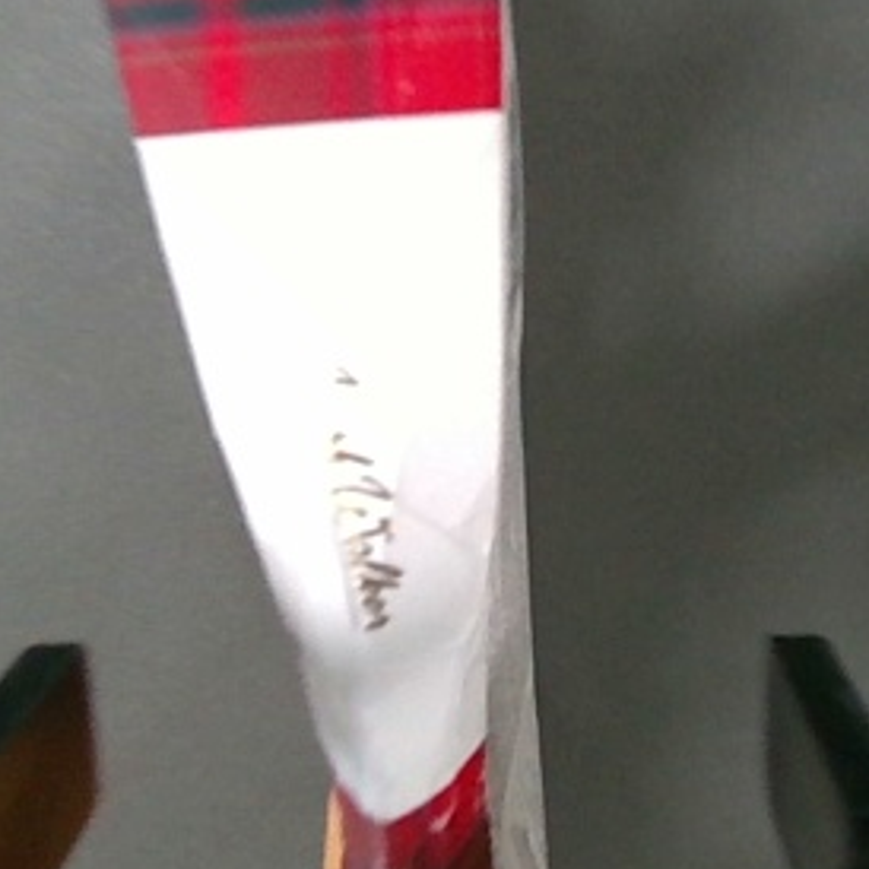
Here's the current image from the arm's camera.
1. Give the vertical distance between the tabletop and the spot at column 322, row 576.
4.2 in
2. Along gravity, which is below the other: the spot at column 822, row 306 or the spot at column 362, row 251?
the spot at column 822, row 306
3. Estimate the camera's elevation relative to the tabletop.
8.7 in
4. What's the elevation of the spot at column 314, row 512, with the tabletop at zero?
4.3 in
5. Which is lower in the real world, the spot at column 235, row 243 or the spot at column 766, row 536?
the spot at column 766, row 536
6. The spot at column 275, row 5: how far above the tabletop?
4.3 in
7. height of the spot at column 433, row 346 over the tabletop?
4.2 in
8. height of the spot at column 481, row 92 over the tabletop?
4.1 in
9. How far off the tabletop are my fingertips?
2.9 in
